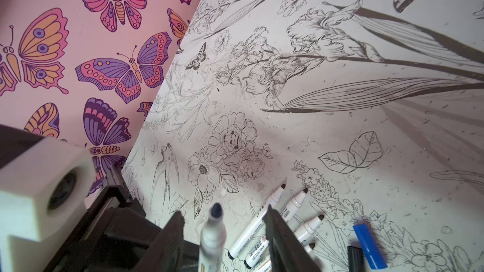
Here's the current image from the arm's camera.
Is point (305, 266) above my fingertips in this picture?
no

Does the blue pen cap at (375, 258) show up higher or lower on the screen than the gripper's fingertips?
lower

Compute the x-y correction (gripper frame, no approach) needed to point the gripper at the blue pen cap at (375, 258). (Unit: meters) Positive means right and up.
(0.142, -0.096)

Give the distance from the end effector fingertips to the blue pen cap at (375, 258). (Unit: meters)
0.175

